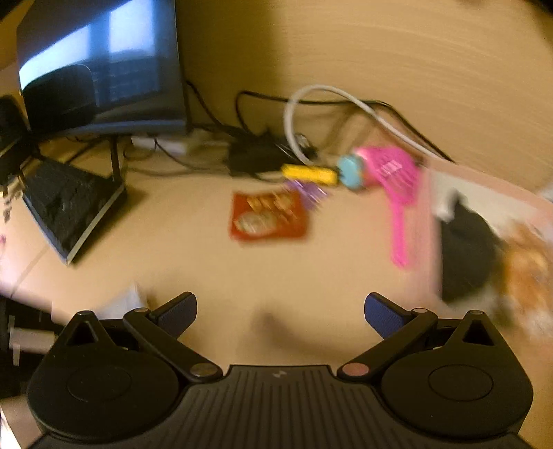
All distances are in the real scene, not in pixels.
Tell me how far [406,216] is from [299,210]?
133 millimetres

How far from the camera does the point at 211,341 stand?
0.208 m

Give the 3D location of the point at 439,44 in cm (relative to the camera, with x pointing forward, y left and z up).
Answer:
(20.1, -18.8, 22.9)

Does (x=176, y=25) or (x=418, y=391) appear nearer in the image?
(x=418, y=391)

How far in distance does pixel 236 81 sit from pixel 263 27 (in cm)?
10.3

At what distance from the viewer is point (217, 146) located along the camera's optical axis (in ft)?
1.410

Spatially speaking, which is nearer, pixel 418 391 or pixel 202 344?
pixel 418 391

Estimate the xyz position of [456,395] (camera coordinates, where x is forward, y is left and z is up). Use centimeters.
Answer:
(4.1, -4.1, -3.7)

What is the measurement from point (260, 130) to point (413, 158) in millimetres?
248

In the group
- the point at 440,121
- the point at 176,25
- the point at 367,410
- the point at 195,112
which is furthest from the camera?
the point at 195,112

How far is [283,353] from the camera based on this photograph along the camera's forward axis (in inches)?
7.85

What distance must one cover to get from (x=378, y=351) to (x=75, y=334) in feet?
0.317

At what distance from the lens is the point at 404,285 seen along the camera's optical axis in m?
0.231

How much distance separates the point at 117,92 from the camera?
27.4 cm

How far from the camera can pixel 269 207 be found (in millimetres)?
290

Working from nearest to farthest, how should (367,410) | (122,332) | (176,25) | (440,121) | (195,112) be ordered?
1. (367,410)
2. (122,332)
3. (176,25)
4. (440,121)
5. (195,112)

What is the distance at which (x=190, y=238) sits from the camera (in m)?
0.292

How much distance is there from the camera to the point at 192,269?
26.1 centimetres

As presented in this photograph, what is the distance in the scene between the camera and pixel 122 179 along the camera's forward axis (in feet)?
1.309

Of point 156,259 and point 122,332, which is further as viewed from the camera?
point 156,259

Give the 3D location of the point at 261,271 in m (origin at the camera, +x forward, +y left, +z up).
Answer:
(0.256, 0.021, -0.035)

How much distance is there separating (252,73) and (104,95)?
0.237m

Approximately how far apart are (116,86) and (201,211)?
0.232 m
